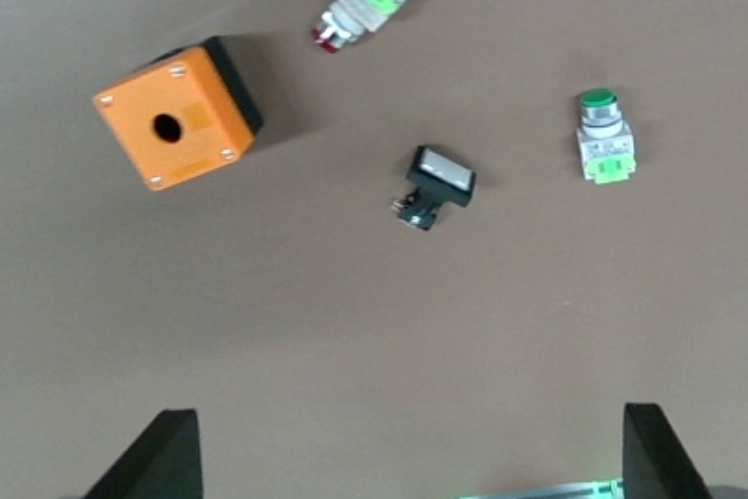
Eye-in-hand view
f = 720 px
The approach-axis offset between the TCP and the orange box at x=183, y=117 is 0.316 m.
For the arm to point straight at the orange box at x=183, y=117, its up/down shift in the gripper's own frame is 0.055 m up.
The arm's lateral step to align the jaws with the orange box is 0.175 m to the left.
